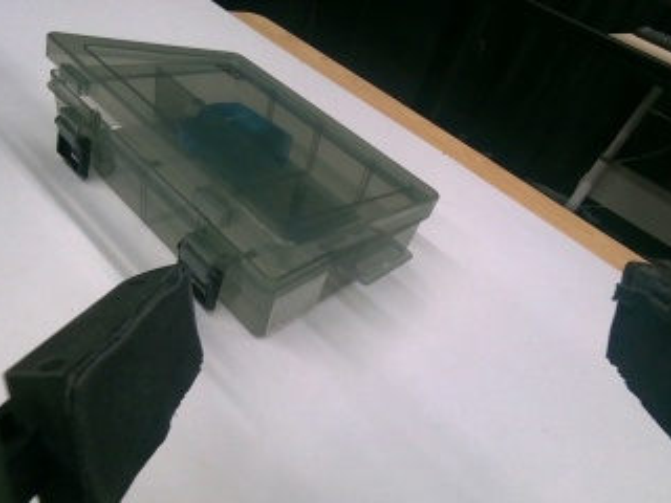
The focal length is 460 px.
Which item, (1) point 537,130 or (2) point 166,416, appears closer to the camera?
(2) point 166,416

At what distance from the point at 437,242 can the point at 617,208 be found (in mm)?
1522

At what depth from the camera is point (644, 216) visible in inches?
58.72

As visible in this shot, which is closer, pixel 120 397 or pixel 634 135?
pixel 120 397

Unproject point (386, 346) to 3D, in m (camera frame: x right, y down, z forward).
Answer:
(0.027, 0.050, 0.236)

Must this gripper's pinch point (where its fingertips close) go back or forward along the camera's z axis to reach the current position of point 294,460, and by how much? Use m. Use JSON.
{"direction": "forward", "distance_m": 0.068}

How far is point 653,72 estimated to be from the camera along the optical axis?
2.931ft

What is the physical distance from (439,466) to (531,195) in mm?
353

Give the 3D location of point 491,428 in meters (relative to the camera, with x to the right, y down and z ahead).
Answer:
(0.075, 0.085, 0.215)

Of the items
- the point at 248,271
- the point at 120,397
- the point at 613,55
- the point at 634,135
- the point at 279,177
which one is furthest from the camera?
the point at 634,135

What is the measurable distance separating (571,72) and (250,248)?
6.665 feet

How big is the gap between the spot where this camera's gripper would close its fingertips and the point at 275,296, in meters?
0.095

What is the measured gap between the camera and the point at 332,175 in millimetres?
321

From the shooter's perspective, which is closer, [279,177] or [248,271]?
[248,271]

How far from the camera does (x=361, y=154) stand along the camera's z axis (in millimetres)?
299

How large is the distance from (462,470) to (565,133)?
2052 mm

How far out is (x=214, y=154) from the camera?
11.61 inches

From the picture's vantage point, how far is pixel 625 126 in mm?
1383

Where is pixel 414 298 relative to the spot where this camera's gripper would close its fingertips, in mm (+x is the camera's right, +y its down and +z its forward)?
(31, 22, 158)

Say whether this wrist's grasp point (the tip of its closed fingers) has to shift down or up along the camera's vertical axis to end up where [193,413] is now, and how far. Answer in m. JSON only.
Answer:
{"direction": "down", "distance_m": 0.058}

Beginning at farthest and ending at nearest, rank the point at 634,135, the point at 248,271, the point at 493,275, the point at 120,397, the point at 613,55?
1. the point at 634,135
2. the point at 613,55
3. the point at 493,275
4. the point at 248,271
5. the point at 120,397

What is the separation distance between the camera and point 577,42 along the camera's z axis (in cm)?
95.9

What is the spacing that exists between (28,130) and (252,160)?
0.459ft

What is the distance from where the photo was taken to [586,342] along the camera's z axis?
28.2cm

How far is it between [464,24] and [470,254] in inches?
51.10

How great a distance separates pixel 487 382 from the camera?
0.236m

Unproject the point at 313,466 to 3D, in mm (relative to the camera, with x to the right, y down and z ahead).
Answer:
(-8, 85, 180)
